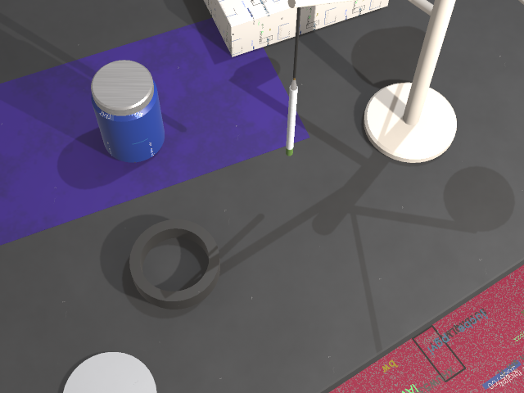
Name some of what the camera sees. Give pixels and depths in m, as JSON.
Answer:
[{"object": "pen", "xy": [291, 117], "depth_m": 0.846}]

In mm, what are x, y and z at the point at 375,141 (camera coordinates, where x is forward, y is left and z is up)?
(1013, -137, 67)

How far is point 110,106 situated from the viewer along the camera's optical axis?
912 mm

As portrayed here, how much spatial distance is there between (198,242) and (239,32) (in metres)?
0.279

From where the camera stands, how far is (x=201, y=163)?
101.0 cm

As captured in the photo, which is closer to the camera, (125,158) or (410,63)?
(125,158)

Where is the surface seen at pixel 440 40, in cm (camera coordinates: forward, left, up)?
(88.3, -18.8, 16.4)

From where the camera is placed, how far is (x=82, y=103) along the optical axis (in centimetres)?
105.1

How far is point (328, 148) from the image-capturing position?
102.2 cm

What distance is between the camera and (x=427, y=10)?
86.2 cm

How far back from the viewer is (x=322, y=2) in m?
0.714

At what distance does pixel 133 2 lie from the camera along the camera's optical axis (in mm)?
1132

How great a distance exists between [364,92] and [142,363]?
0.439 m

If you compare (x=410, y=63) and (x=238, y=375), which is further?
(x=410, y=63)

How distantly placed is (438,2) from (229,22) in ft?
0.973

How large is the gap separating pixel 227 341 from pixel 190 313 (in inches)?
2.02

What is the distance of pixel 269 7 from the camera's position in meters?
1.049

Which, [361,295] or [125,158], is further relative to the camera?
[125,158]
